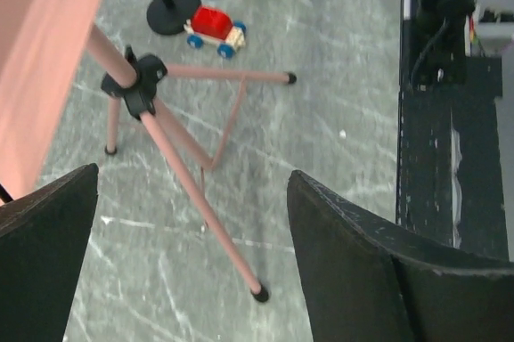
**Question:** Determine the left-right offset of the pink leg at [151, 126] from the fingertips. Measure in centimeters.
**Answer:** 4.6 to the left

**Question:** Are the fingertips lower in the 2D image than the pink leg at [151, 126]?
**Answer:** yes

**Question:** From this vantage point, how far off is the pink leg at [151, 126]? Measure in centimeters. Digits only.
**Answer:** 34.9

